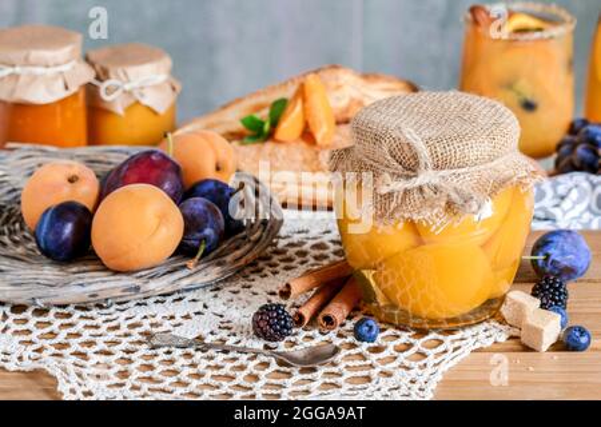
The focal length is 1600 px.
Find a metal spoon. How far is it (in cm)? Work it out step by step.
Location: (281, 355)
Edges: (148, 339), (334, 356)
Apparent size = √((334 − 148)² + (356 − 339)²) = 187 px
Physical size ≈ 9.7 cm
Depth = focal length × physical size / apparent size = 1600 × 9.7 / 187 = 83.0 cm
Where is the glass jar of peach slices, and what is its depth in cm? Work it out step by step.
Location: (434, 207)
Edges: (432, 327), (434, 92)
Apparent size = √((434 − 432)² + (327 − 92)²) = 235 px
Physical size ≈ 12.3 cm
Depth = focal length × physical size / apparent size = 1600 × 12.3 / 235 = 83.7 cm
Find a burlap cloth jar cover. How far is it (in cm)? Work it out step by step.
Location: (434, 156)
Edges: (330, 159), (528, 159)
Apparent size = 528 − 330 = 198 px
Physical size ≈ 10.3 cm
Depth = focal length × physical size / apparent size = 1600 × 10.3 / 198 = 83.2 cm
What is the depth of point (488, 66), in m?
1.21
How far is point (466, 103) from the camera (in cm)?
87.0
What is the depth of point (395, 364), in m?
0.83
